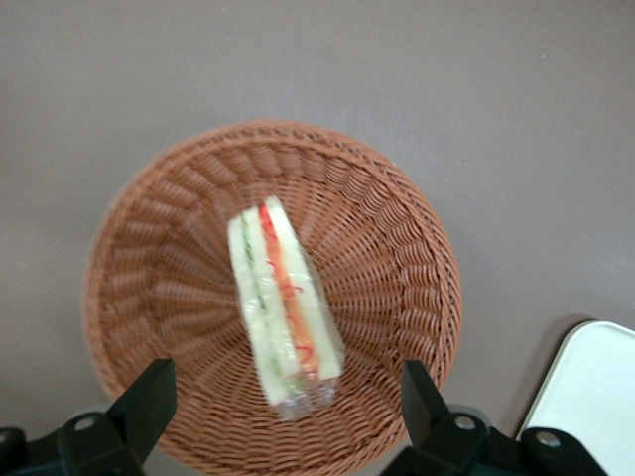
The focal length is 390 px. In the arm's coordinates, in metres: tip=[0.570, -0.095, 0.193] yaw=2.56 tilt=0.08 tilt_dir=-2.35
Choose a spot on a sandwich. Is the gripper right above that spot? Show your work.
Sandwich: pixel (283, 298)
Spot straight below the gripper: (298, 312)
Offset right in the image ≈ -0.011 m
Offset up in the image ≈ 0.007 m
Image right, in the arm's axes = (cos(yaw), sin(yaw)) = (cos(2.56), sin(2.56)) = (-0.836, 0.549)
Image up, in the arm's axes = (-sin(yaw), cos(yaw)) = (-0.549, -0.836)
Move = offset right × image right + offset up × image up = -0.011 × (-0.836, 0.549) + 0.007 × (-0.549, -0.836) = (0.005, -0.012) m
New position = tip + move = (0.570, -0.095) + (0.005, -0.012) = (0.575, -0.107) m
Distance to move = √(0.005² + (-0.012)²) = 0.013 m
Lined up (within 0.02 m)? 0.013 < 0.02, so yes
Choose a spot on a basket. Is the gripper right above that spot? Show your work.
Basket: pixel (130, 219)
Spot straight below the gripper: (298, 312)
Offset right in the image ≈ -0.130 m
Offset up in the image ≈ 0.061 m
Image right, in the arm's axes = (cos(yaw), sin(yaw)) = (cos(2.56), sin(2.56)) = (-0.836, 0.549)
Image up, in the arm's axes = (-sin(yaw), cos(yaw)) = (-0.549, -0.836)
Move = offset right × image right + offset up × image up = -0.130 × (-0.836, 0.549) + 0.061 × (-0.549, -0.836) = (0.075, -0.122) m
New position = tip + move = (0.570, -0.095) + (0.075, -0.122) = (0.645, -0.217) m
Distance to move = √(0.075² + (-0.122)²) = 0.143 m
Lined up (within 0.02 m)? 0.143 ≥ 0.02, so no
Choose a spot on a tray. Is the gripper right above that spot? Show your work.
Tray: pixel (595, 392)
Spot straight below the gripper: (298, 312)
Offset right in the image ≈ 0.276 m
Offset up in the image ≈ -0.110 m
Image right, in the arm's axes = (cos(yaw), sin(yaw)) = (cos(2.56), sin(2.56)) = (-0.836, 0.549)
Image up, in the arm's axes = (-sin(yaw), cos(yaw)) = (-0.549, -0.836)
Move = offset right × image right + offset up × image up = 0.276 × (-0.836, 0.549) + (-0.110) × (-0.549, -0.836) = (-0.170, 0.243) m
New position = tip + move = (0.570, -0.095) + (-0.170, 0.243) = (0.400, 0.148) m
Distance to move = √((-0.170)² + 0.243²) = 0.297 m
Lined up (within 0.02 m)? 0.297 ≥ 0.02, so no
